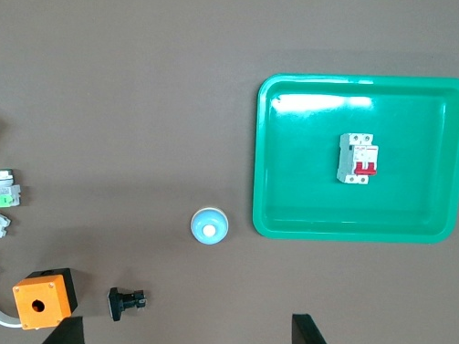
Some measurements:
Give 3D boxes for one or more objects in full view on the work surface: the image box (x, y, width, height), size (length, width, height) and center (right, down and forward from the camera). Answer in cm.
1. black plastic part: [109, 287, 37, 34], [5.7, 4.9, 3.6], [-17.9, 22.8, 60.3] cm

